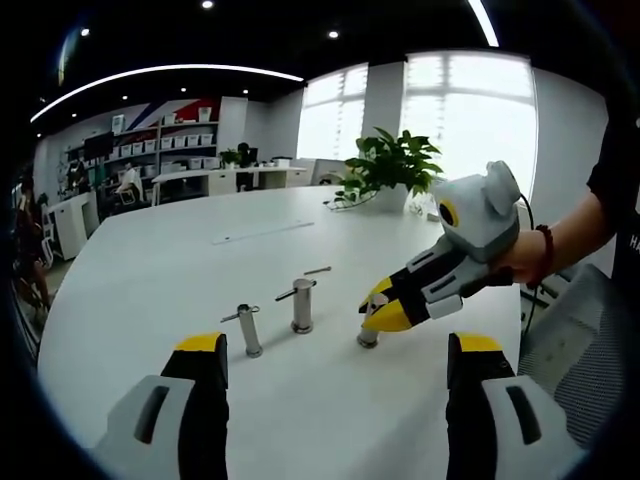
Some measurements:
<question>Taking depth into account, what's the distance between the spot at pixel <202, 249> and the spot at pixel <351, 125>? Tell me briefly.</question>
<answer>Around 333 centimetres, point to point.</answer>
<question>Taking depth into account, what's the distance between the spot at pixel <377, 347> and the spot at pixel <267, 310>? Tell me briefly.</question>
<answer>Around 15 centimetres, point to point.</answer>
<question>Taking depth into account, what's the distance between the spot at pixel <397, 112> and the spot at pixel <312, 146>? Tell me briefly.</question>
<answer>Around 197 centimetres, point to point.</answer>
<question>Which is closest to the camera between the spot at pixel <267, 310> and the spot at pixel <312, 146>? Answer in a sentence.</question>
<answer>The spot at pixel <267, 310> is in front.</answer>
